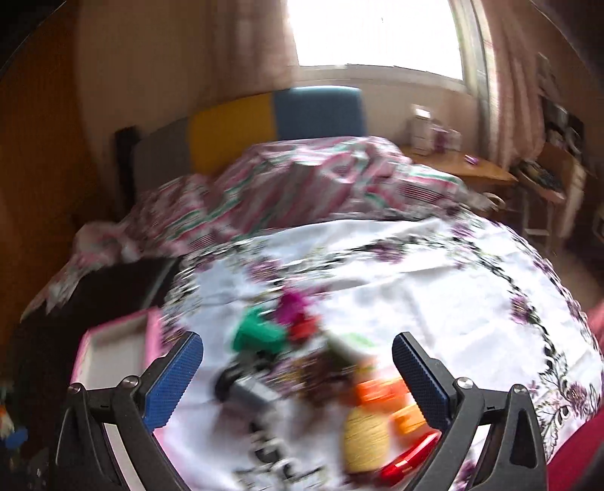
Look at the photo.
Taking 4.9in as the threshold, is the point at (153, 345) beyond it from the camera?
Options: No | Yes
Yes
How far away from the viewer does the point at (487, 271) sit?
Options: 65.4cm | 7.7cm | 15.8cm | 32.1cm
32.1cm
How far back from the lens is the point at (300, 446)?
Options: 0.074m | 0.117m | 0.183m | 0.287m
0.183m
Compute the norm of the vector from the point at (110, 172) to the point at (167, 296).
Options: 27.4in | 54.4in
54.4in
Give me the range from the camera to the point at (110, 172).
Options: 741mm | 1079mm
1079mm
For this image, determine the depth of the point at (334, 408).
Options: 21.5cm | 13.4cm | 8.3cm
21.5cm
